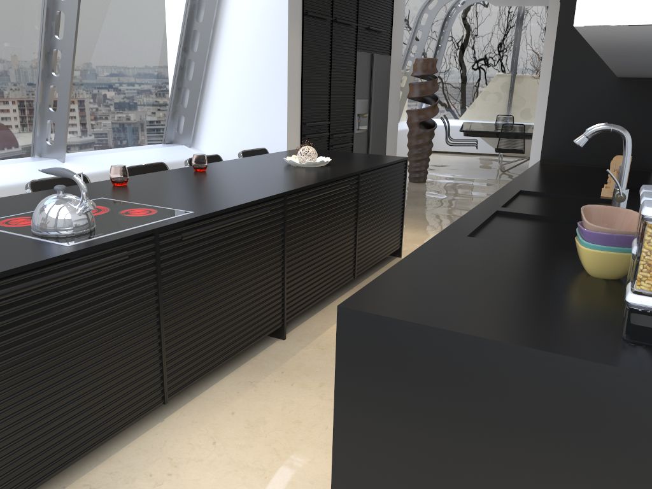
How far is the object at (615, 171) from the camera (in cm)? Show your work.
Endpoints: (618, 155), (610, 188)
Physical size ≈ 20.2 cm
Apparent size = √((618 - 610)² + (188 - 155)²) = 34 px
Focal length ≈ 560 px
Distance = focal length × physical size / apparent size = 560 × 20.2 / 34 = 332.7 cm
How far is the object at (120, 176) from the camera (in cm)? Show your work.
Endpoints: (119, 164), (119, 186)
Physical size ≈ 11.6 cm
Apparent size = 186 - 164 = 22 px
Distance = focal length × physical size / apparent size = 560 × 11.6 / 22 = 295.3 cm
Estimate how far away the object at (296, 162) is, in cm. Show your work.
Endpoints: (283, 159), (329, 162)
Physical size ≈ 32.6 cm
Apparent size = √((329 - 283)² + (162 - 159)²) = 46 px
Distance = focal length × physical size / apparent size = 560 × 32.6 / 46 = 396.9 cm
